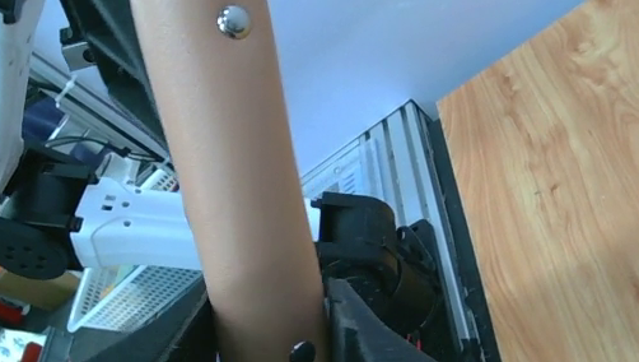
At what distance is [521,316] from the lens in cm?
44.7

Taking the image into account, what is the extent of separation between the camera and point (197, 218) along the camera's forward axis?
0.117 m

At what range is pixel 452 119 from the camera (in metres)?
0.655

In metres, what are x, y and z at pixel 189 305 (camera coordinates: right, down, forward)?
(-0.029, 0.027, 0.117)

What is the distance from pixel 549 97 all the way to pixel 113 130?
533 mm

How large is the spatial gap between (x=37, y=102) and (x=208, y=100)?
664 mm

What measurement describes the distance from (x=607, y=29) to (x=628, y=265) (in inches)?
10.48

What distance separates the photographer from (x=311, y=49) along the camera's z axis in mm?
683

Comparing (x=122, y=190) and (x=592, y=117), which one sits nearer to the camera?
(x=122, y=190)

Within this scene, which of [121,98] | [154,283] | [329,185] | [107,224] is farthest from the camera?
[154,283]

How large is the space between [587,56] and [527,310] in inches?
10.67

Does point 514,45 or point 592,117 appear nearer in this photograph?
point 592,117

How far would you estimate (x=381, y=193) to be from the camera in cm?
66.6

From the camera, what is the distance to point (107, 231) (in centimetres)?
41.2

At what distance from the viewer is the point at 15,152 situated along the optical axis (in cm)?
38.2

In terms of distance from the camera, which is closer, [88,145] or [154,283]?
[88,145]

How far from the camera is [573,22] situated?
0.603m

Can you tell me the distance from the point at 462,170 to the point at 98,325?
0.656 metres

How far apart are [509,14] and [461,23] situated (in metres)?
0.054

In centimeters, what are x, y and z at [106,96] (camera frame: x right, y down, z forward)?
(-27.5, -10.8, 70.0)

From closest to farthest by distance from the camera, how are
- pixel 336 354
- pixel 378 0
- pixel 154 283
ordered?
pixel 336 354
pixel 378 0
pixel 154 283

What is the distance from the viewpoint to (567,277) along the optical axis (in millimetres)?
439

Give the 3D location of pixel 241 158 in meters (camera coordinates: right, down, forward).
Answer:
(-0.016, -0.004, 0.111)
